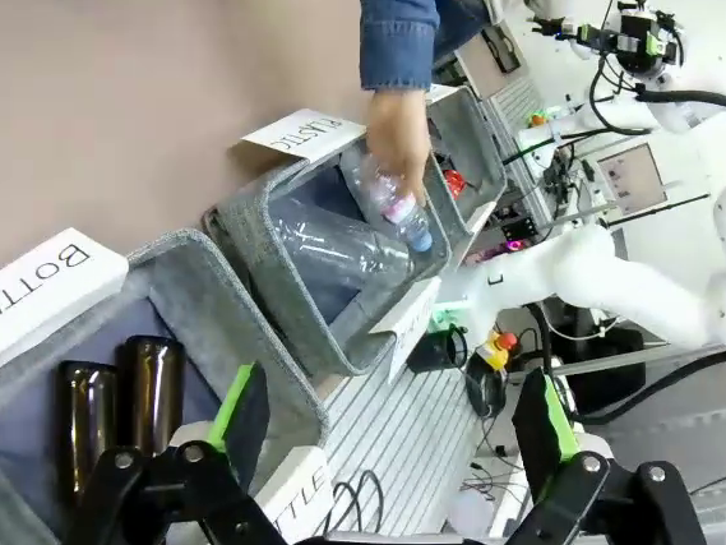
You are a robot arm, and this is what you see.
<question>Please compute the straight-line distance between the surface at [722, 429] and the surface at [479, 309].</question>
<answer>8.1 feet.</answer>
<question>Which is at a greater distance from the camera, the surface at [479, 309] or the surface at [641, 180]?</question>
<answer>The surface at [641, 180].</answer>
<question>What's the distance from my viewpoint to the surface at [46, 296]?</question>
<answer>0.9 feet.</answer>
<question>Let me know the depth of the surface at [513, 209].</question>
<answer>7.1 feet.</answer>
<question>what depth is the surface at [722, 452] at</question>
<answer>6.7 feet.</answer>
<question>How far does the surface at [724, 405] lie from the point of view of this shot?</question>
<answer>7.2 feet.</answer>
